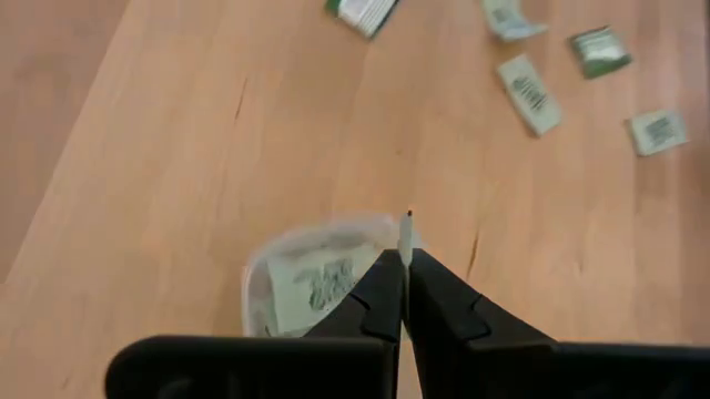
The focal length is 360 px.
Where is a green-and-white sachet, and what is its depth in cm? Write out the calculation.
Location: (536, 104)
Opposite edges: (508, 62), (551, 128)
Size in pixels = √((551 − 508)² + (128 − 62)²) = 79 px
Actual size ≈ 5.9 cm
Distance from the camera = focal length × actual size / size in pixels = 360 × 5.9 / 79 = 26.9 cm
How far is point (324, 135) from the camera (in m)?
0.217
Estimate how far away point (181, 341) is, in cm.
3.5
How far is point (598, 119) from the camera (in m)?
0.287
